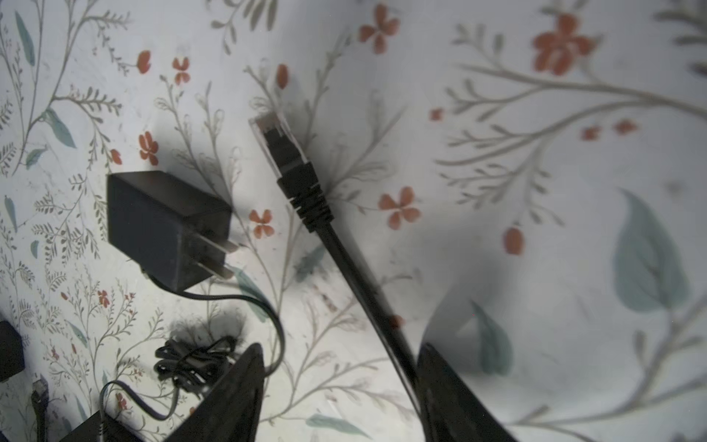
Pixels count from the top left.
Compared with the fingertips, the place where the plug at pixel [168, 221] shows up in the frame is higher.
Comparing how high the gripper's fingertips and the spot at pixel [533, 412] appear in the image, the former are higher.
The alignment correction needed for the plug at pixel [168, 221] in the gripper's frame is 6.9 cm left and 4.0 cm up.
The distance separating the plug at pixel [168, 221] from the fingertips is 8.4 cm.
